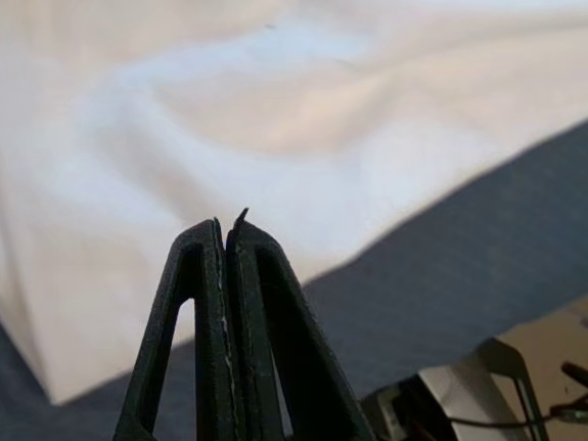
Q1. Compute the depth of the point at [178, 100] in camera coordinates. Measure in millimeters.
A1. about 176 mm

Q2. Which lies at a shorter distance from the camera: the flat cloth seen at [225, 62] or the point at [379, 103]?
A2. the flat cloth seen at [225, 62]

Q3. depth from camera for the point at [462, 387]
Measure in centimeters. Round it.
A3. about 70 cm

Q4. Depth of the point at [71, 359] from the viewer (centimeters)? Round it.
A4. about 17 cm

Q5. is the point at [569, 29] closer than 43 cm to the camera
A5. yes

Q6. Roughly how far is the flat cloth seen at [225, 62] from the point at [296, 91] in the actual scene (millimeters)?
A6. about 23 mm

